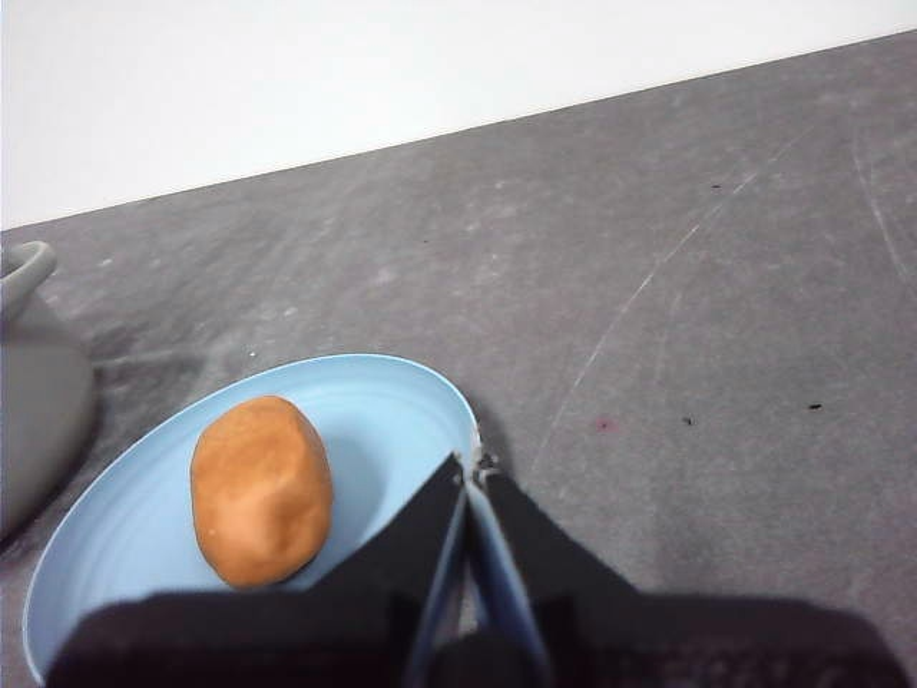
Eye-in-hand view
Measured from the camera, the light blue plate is 33.6 centimetres away.
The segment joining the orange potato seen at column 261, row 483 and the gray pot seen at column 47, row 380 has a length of 18.1 centimetres.
